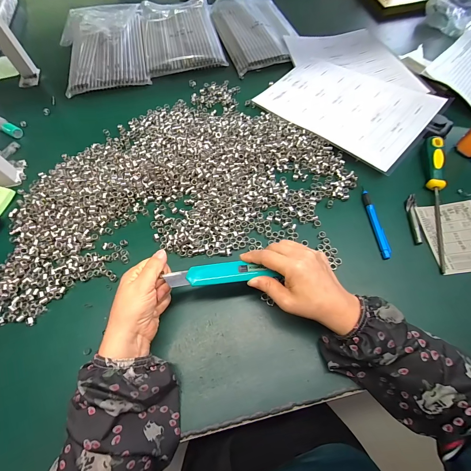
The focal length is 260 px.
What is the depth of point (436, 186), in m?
0.388
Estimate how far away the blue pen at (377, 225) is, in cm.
39.2
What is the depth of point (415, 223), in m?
0.392
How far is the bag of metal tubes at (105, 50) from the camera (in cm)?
63.2
